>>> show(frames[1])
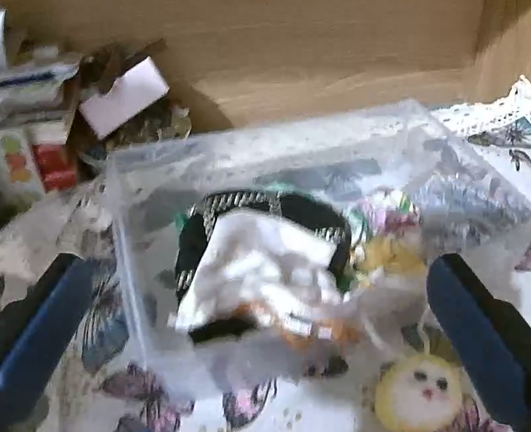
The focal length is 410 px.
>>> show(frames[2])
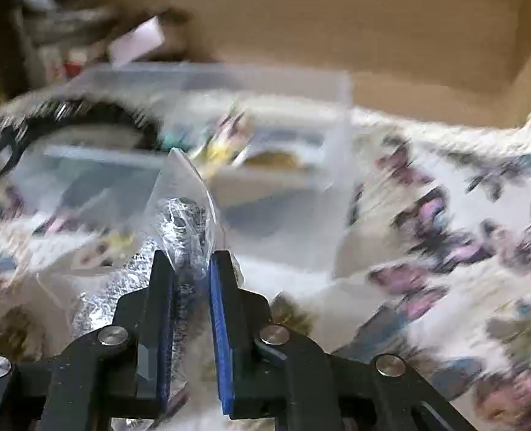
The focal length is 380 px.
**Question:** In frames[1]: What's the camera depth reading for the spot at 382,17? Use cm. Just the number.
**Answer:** 41.6

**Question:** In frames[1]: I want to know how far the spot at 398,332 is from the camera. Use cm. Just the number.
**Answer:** 25.4

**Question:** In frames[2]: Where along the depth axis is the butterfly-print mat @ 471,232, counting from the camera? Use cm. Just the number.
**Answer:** 25.6

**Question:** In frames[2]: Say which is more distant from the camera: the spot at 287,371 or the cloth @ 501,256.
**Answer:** cloth @ 501,256

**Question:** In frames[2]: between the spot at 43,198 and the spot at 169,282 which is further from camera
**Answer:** spot at 43,198

